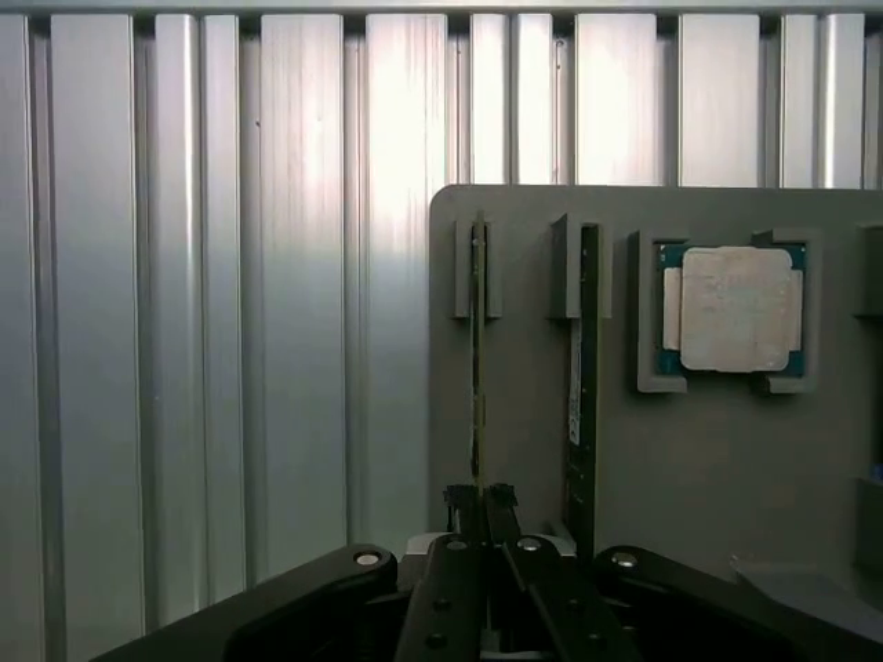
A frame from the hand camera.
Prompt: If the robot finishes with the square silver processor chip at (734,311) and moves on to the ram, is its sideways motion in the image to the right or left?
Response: left

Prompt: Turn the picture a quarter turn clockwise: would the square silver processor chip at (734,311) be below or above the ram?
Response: below

